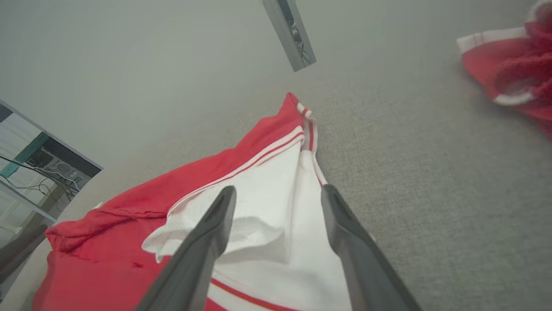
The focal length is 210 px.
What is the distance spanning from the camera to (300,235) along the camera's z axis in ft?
0.473

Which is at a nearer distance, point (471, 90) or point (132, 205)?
point (471, 90)

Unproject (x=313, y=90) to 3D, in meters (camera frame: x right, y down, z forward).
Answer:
(0.049, -0.107, 0.276)

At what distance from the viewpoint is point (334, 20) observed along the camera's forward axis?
0.533m

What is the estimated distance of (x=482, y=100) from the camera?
6.02 inches

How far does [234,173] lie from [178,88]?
2.032 feet

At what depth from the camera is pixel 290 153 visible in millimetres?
183

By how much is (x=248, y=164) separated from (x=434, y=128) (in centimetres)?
15.4

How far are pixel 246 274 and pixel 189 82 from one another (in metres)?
0.680

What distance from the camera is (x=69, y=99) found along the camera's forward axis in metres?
0.725

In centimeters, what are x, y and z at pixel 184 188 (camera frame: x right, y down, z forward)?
(-9.9, 1.7, 23.3)

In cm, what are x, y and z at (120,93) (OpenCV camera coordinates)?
(-52.3, -26.7, 70.8)

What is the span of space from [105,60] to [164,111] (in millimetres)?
211

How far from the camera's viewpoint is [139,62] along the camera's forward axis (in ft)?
2.061

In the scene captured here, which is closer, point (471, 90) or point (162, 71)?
point (471, 90)

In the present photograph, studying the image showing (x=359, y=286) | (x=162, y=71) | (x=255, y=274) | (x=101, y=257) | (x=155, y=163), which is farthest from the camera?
(x=162, y=71)

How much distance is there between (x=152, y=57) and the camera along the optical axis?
0.617 metres

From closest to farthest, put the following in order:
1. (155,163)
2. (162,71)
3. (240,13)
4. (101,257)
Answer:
1. (101,257)
2. (155,163)
3. (240,13)
4. (162,71)

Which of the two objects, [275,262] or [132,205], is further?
[132,205]

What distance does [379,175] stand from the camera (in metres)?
0.154

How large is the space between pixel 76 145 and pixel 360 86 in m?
1.138

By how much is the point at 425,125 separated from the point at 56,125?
117.7 cm

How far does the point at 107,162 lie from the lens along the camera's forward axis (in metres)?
0.945
